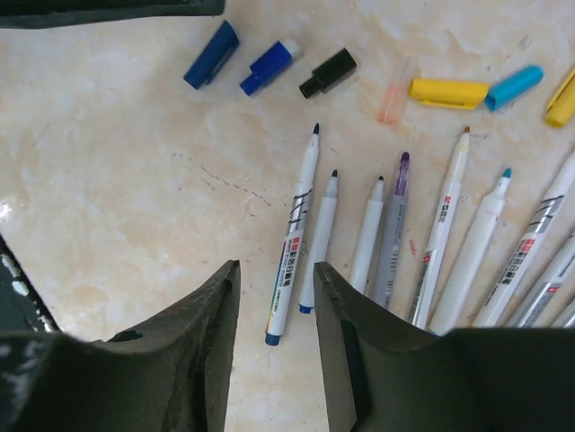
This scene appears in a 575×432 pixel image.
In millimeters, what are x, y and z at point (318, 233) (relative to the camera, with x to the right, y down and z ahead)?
(19, 9, 215)

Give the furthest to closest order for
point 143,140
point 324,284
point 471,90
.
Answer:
point 143,140
point 471,90
point 324,284

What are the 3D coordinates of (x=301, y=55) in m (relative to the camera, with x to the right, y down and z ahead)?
(0.008, -0.097, 0.209)

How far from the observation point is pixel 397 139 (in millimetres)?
210

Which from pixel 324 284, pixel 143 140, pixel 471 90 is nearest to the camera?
pixel 324 284

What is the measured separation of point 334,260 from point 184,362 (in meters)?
0.161

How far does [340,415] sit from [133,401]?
0.175 feet

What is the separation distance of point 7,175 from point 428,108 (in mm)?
268

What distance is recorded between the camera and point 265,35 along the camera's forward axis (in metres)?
0.211

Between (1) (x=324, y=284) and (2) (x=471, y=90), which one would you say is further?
(2) (x=471, y=90)

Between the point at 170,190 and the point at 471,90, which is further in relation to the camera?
the point at 170,190

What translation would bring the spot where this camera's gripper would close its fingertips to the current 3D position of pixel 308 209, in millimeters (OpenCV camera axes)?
(17, -26, 67)

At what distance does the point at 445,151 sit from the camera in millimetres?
209

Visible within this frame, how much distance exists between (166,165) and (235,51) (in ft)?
0.266

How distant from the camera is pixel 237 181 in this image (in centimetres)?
21.7

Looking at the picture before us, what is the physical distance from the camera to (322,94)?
0.211 metres

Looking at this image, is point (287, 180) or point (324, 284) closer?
point (324, 284)

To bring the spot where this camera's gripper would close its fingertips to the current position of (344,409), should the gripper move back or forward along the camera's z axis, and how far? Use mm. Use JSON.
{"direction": "back", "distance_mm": 69}

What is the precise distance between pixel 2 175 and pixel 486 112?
1.003ft

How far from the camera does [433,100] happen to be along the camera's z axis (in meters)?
0.202

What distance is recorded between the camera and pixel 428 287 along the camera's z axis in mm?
205

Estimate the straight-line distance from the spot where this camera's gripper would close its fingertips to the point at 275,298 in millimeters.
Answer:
73

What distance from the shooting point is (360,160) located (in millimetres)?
212

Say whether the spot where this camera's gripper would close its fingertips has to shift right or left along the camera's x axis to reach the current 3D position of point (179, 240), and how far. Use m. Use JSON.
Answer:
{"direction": "left", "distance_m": 0.064}

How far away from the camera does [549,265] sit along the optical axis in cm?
20.7

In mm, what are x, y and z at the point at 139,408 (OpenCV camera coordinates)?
(-22, 28, 52)

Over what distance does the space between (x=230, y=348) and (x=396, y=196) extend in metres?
0.130
